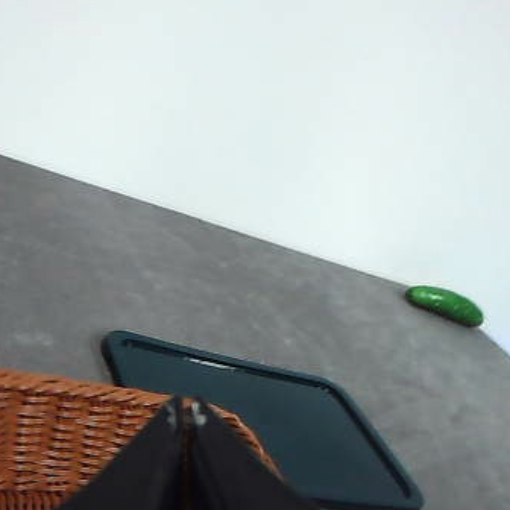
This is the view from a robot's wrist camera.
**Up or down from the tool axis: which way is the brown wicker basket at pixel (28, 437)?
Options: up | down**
down

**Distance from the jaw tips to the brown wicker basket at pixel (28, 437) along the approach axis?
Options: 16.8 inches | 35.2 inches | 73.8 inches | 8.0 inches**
8.0 inches

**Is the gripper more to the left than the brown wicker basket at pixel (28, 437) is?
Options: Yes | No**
No

